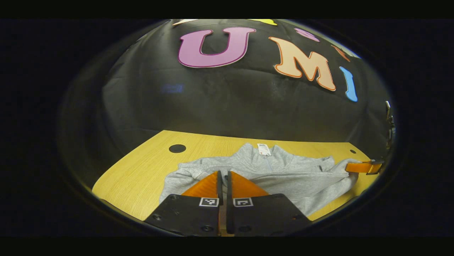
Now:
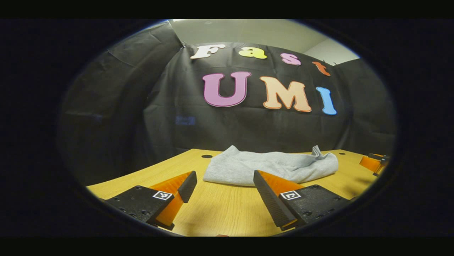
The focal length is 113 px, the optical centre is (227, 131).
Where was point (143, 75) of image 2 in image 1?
out of view
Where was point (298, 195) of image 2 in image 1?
on the gripper
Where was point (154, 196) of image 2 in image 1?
on the gripper
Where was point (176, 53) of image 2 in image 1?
out of view
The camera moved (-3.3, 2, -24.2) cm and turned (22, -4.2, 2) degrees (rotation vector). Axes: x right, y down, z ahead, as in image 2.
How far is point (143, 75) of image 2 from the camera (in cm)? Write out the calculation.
In image 1: out of view, so can't triangulate
Estimated depth: about 50.9 cm
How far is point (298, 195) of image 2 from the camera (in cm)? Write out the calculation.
In image 1: it moves with the camera, so can't triangulate
Estimated depth: about 6.0 cm
